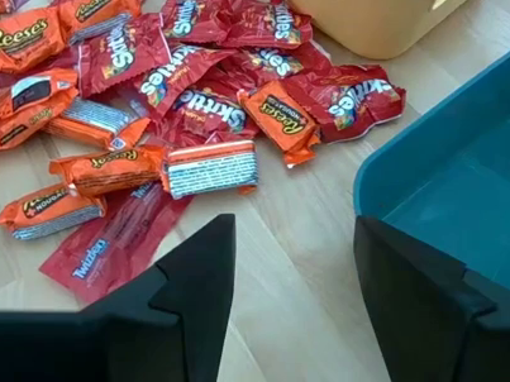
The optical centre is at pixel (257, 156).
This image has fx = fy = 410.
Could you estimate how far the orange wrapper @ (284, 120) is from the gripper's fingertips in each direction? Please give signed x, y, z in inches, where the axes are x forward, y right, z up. 6.6, 0.3, 1.7
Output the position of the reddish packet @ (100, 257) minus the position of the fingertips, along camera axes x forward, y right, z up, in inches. 5.1, -4.1, -1.6
